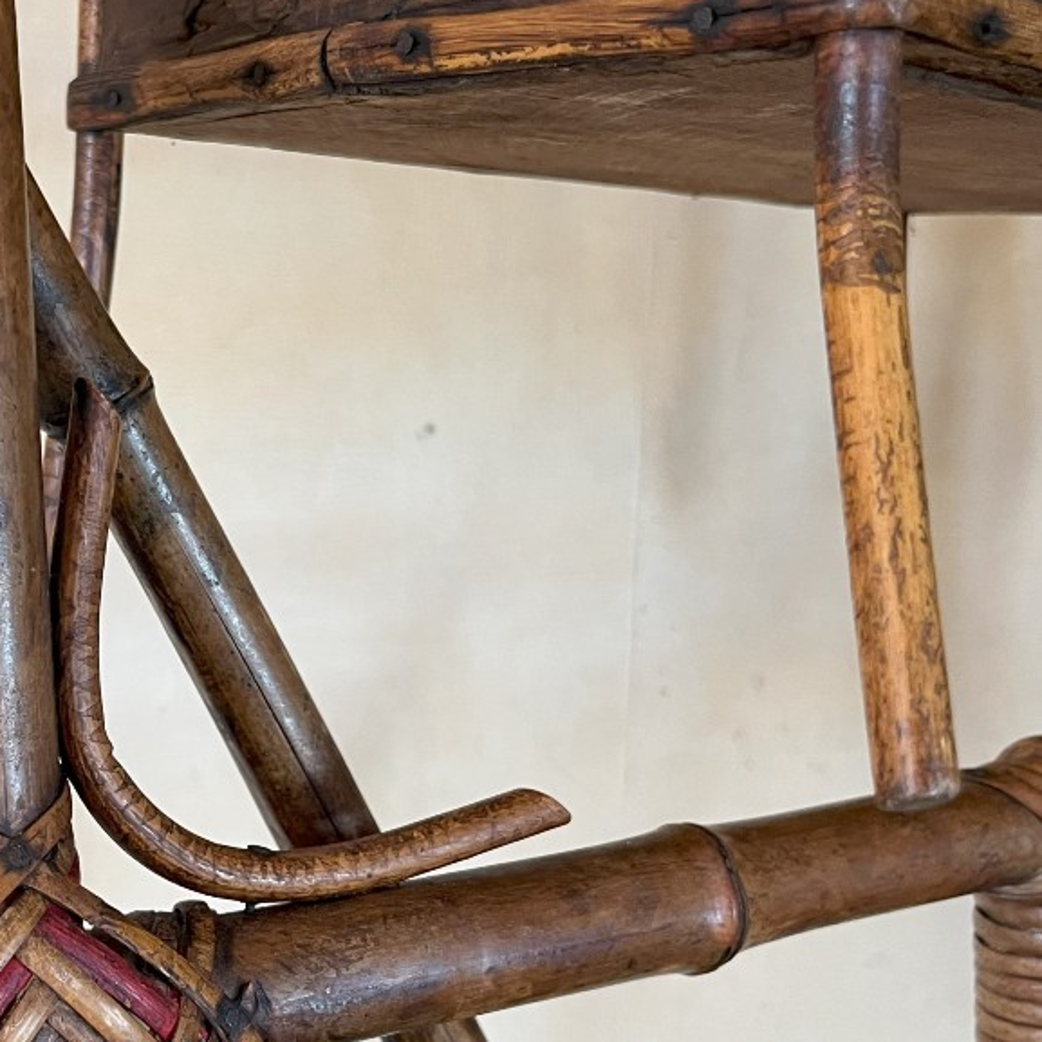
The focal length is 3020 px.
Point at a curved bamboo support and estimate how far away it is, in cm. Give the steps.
Location: (158, 822)
Endpoints: (55, 571), (380, 887)
Span in pixels = sqrt((380 - 55)^2 + (887 - 571)^2) = 453 px
Physical span ≈ 10.6 cm
Depth = focal length * physical span / span in pixels = 3020 * 10.6 / 453 = 70.7 cm
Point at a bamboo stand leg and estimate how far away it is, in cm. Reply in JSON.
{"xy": [89, 8], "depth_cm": 86.6}
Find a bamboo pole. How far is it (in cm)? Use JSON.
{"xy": [260, 719], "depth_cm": 79.9}
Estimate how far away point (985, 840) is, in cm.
83.4
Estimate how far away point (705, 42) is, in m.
0.68
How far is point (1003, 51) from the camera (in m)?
0.69
